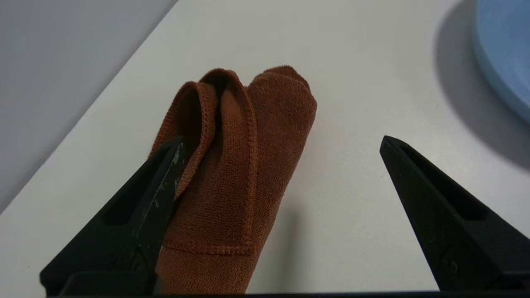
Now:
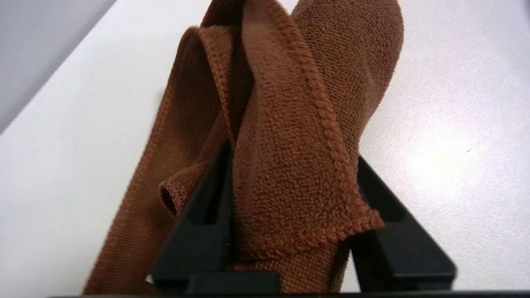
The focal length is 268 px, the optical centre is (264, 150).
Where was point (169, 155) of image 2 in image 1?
hidden
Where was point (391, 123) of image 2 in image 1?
[331, 155]
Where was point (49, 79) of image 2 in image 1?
[78, 118]
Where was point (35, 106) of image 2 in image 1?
[68, 139]
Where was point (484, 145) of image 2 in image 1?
hidden
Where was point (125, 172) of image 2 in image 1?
hidden
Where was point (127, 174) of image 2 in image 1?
hidden
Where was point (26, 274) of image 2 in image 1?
hidden
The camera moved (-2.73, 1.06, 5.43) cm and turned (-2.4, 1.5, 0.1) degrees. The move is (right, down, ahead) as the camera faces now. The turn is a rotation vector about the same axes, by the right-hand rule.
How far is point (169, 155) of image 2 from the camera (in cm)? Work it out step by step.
Same point in image 1: hidden, so can't triangulate
Depth by eye ≈ 16.6 cm
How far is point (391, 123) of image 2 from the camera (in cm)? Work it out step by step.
Same point in image 1: (331, 155)
Lens distortion: small
With the camera's turn undone = (331, 155) rotated by (2.4, -1.5, -0.1) degrees = (324, 144)
Parallax in x = 324 - 391 = -67 px
Pixels from centre = 324 - 264 = 60 px
Depth = (focal length * move right - pixels from centre * move ahead) / parallax = (268 * (-2.73) - 60 * 5.43) / (-67) = (-731.64 - 325.8) / (-67) = -1057.44 / (-67) = 15.8 cm
